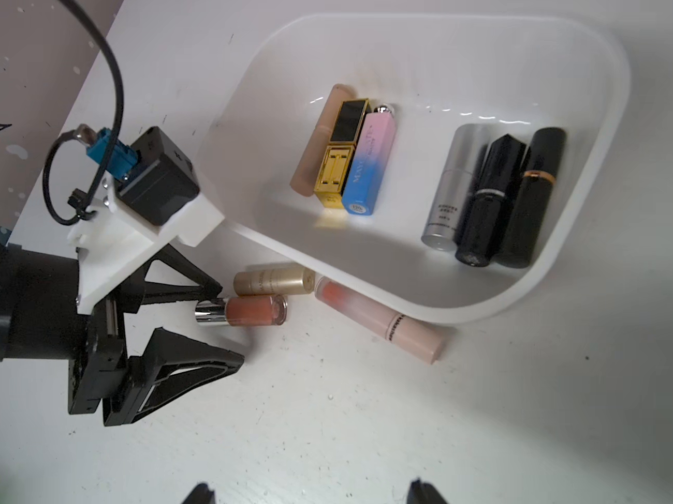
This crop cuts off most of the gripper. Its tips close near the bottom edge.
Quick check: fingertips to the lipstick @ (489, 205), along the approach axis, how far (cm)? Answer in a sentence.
The forward offset of the lipstick @ (489, 205) from the gripper's fingertips along the approach axis is 15.3 centimeters.

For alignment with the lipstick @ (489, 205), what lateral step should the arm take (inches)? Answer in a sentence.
The lateral move that lines the hand up with the lipstick @ (489, 205) is 4.3 inches to the right.

